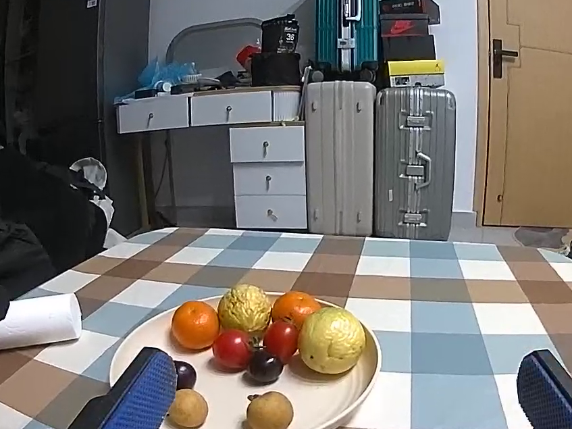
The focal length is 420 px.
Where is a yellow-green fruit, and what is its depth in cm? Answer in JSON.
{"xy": [333, 338], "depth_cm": 29.7}
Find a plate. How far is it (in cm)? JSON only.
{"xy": [325, 402], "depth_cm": 27.9}
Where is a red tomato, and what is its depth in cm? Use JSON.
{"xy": [280, 338], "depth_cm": 31.8}
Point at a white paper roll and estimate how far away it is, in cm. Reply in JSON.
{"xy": [40, 319], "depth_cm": 30.6}
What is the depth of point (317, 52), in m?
2.112
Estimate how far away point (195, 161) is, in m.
2.535
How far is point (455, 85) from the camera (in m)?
2.430
